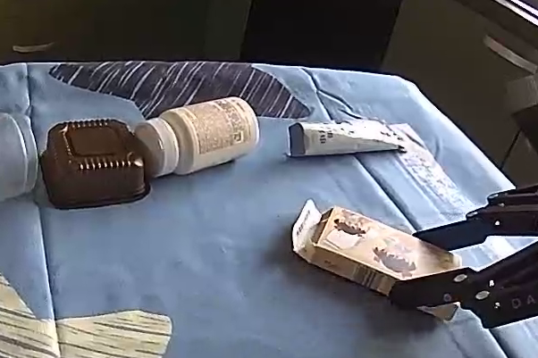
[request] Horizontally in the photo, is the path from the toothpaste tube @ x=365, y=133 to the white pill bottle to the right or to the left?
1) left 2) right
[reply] 1
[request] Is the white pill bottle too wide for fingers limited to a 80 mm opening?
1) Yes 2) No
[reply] 2
